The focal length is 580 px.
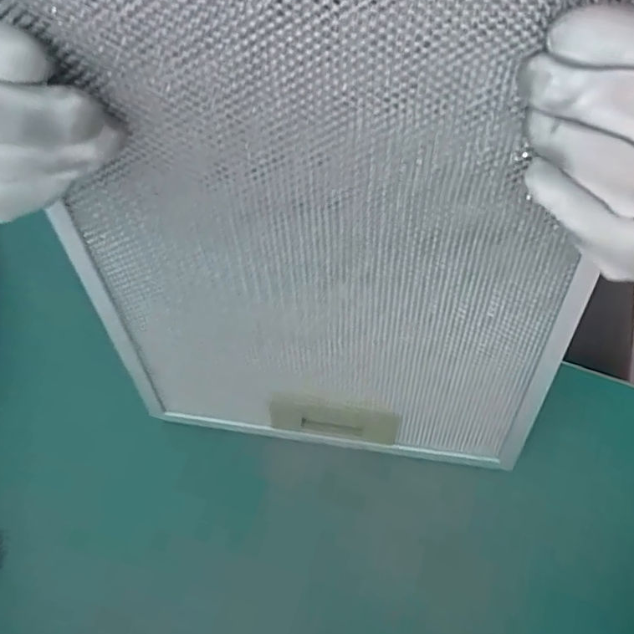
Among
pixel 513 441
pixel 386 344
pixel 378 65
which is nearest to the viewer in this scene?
pixel 378 65

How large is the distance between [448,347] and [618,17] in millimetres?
208

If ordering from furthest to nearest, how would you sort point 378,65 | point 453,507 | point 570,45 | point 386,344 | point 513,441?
point 453,507
point 513,441
point 386,344
point 378,65
point 570,45

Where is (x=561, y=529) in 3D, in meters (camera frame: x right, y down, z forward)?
(0.174, 0.147, 0.429)

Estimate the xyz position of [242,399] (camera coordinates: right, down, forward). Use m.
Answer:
(-0.048, 0.051, 0.406)

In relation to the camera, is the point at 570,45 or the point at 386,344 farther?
the point at 386,344

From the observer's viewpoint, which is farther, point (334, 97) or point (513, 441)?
point (513, 441)

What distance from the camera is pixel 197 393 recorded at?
0.407m

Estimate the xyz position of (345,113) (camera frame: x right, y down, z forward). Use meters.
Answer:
(0.012, -0.088, 0.239)

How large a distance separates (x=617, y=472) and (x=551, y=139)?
322 mm

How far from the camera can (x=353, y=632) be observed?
18.19 inches

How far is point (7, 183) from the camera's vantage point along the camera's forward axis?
0.711ft

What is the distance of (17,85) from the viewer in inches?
7.53

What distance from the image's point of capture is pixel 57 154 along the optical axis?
0.693 feet

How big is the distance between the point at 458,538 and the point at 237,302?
24.3 centimetres

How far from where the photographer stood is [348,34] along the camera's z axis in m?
0.209

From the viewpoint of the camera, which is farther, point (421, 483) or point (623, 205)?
point (421, 483)

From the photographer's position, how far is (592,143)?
17.6cm

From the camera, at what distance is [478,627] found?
0.434 metres

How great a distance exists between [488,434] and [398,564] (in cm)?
13.4

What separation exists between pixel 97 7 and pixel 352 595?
425 mm

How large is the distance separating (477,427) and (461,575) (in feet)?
0.403

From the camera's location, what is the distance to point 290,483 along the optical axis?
0.481m
